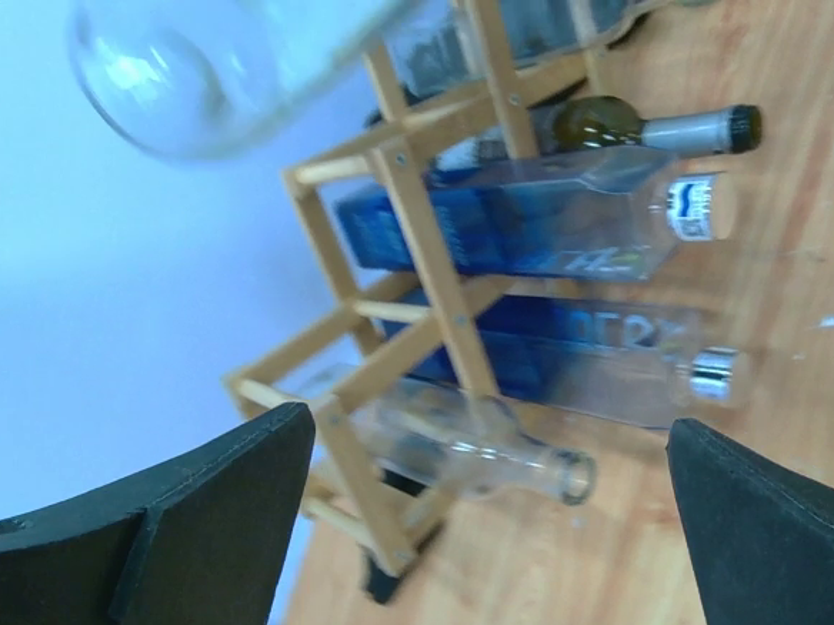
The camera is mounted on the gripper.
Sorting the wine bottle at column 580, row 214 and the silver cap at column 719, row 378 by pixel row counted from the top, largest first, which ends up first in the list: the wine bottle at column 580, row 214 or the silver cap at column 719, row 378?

the silver cap

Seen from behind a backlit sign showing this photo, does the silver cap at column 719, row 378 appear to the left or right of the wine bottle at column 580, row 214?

left

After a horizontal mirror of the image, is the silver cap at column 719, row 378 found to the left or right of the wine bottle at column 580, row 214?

left

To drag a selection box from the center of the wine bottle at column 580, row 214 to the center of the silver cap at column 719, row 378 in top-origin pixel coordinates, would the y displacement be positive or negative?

positive

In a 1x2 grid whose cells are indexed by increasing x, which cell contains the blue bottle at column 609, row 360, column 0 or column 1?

column 1

